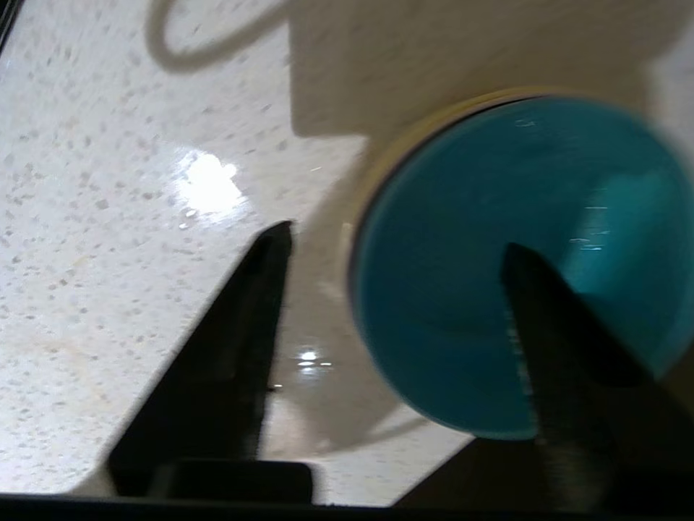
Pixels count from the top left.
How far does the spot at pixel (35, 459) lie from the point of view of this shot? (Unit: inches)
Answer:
It's roughly 10.2 inches from the lens.
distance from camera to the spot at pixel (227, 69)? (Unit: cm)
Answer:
The camera is 17.4 centimetres from the spot at pixel (227, 69).
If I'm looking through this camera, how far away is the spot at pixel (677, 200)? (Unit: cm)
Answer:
The depth is 14.3 centimetres.
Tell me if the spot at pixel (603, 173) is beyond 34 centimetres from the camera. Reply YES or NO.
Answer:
NO
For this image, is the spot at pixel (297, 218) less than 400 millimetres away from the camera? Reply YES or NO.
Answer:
YES
